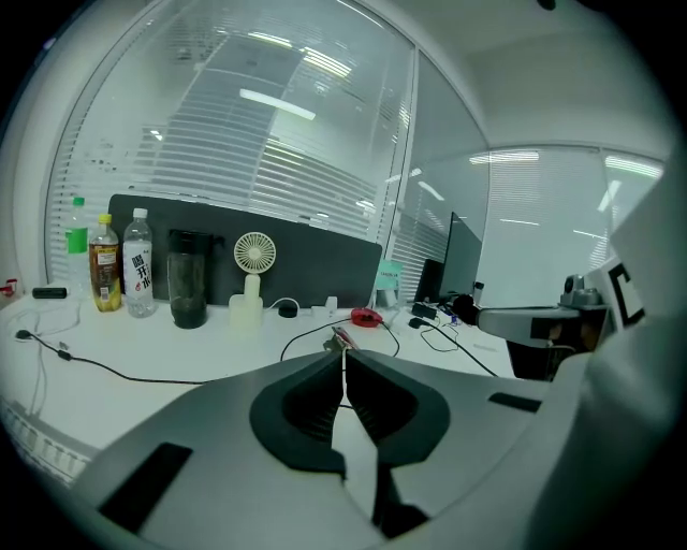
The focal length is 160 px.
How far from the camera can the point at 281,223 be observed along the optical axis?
1.230ft

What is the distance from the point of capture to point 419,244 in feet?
2.44

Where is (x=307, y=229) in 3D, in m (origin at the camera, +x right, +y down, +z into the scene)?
(-0.092, -0.113, 0.410)

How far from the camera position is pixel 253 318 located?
0.32m

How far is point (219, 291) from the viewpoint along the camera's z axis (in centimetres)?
33.5

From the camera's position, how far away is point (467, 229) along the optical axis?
0.68m

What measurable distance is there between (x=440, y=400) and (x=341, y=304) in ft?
1.62

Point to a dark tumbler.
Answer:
[188,277]

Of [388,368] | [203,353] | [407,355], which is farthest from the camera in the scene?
[407,355]

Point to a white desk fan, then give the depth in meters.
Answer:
[253,259], 0.316 meters

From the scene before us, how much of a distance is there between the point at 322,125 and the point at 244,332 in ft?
2.11

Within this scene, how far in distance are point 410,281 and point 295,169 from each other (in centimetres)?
68.2

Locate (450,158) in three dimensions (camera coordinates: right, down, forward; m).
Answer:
(0.652, -0.695, 0.757)

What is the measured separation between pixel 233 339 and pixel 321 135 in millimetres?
617

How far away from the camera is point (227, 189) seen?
35.2 cm

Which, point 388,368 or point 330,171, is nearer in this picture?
point 388,368

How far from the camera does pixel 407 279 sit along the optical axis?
74.8 centimetres

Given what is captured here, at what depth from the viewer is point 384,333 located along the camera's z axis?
44.6 centimetres

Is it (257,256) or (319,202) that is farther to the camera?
(319,202)
